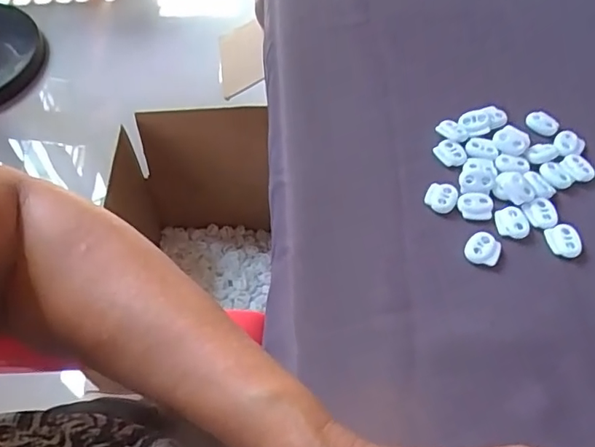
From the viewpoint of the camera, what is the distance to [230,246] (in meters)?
0.88

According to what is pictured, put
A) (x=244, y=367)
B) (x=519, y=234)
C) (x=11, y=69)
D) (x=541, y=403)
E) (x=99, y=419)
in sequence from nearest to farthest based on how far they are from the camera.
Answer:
1. (x=244, y=367)
2. (x=541, y=403)
3. (x=99, y=419)
4. (x=519, y=234)
5. (x=11, y=69)

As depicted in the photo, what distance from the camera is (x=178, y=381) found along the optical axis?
22.7 cm

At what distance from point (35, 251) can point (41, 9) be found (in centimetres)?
140.8

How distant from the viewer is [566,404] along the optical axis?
0.863 feet

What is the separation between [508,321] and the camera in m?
0.29

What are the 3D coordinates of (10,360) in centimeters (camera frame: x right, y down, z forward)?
(-17.2, 8.2, 30.6)

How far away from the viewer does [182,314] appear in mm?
242

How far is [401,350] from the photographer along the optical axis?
280mm

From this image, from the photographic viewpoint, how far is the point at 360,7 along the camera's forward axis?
456mm

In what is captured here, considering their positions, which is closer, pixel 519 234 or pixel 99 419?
pixel 99 419

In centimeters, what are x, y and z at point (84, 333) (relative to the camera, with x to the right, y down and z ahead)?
(-10.1, 5.2, 24.2)

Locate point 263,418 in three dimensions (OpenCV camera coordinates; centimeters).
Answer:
(-1.4, 8.0, 20.9)

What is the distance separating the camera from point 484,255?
308 mm

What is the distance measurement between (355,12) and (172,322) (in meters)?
0.33

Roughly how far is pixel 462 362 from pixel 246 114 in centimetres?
54.7

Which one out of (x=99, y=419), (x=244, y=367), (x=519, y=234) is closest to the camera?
(x=244, y=367)

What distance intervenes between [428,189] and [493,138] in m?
0.07

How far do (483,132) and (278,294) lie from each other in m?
0.19

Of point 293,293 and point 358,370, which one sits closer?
point 358,370

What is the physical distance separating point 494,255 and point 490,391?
0.08 meters

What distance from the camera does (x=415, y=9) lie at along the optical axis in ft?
1.52

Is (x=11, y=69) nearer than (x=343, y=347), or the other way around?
(x=343, y=347)
